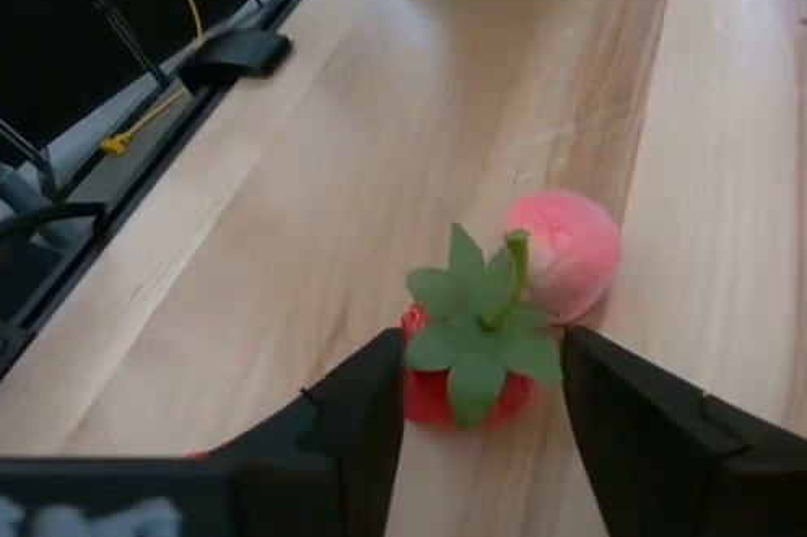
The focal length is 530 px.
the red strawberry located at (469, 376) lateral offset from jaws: Left by 0.3 centimeters
